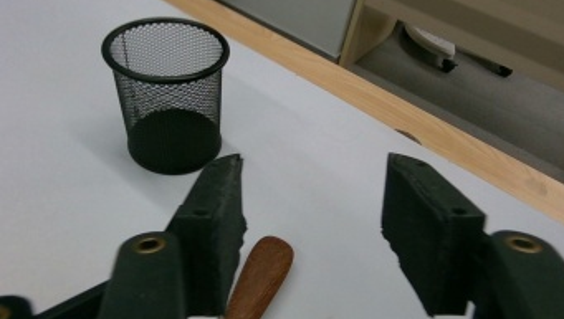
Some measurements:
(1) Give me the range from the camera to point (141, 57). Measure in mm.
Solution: 292 millimetres
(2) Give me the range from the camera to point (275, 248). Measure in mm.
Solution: 252 millimetres
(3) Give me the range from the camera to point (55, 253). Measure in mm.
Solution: 243 millimetres
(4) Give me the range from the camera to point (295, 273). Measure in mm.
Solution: 261 millimetres
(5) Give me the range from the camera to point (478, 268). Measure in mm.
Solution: 70 millimetres
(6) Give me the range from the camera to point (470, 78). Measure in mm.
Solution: 1782 millimetres
